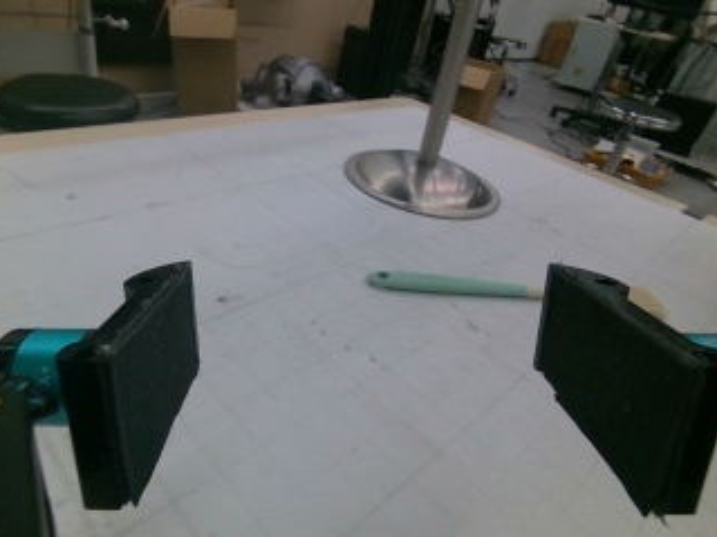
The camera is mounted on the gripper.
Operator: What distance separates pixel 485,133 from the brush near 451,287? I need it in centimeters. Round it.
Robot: 42 cm
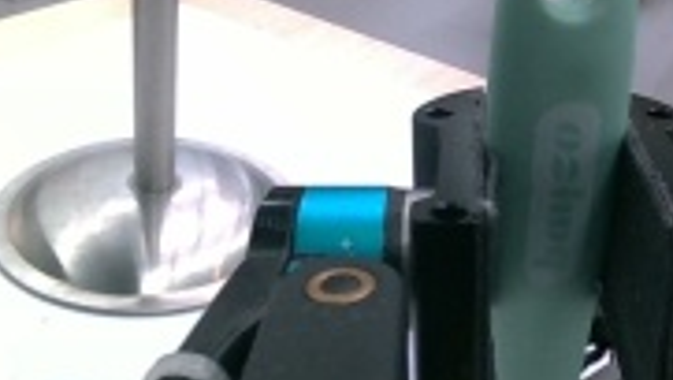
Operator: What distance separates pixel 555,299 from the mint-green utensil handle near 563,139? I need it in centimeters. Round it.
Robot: 2 cm
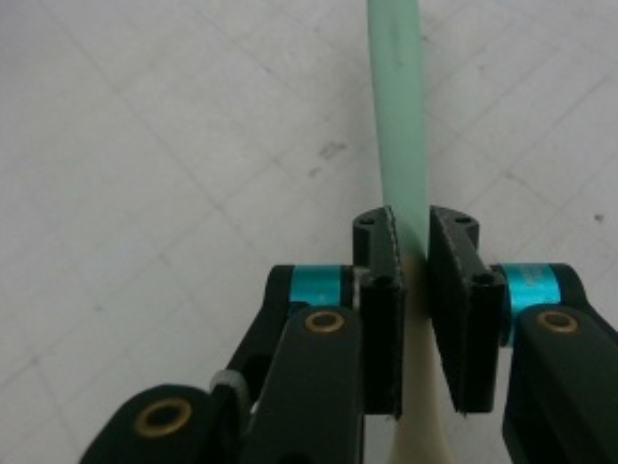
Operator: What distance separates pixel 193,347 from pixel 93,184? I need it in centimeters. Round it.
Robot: 8 cm
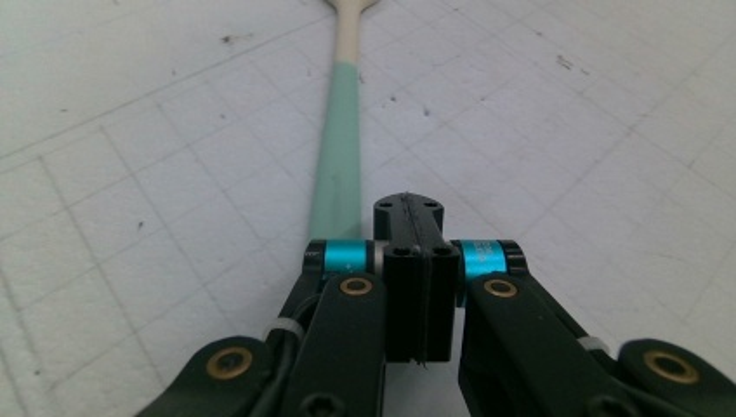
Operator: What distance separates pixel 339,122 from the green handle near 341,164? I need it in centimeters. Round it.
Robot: 2 cm
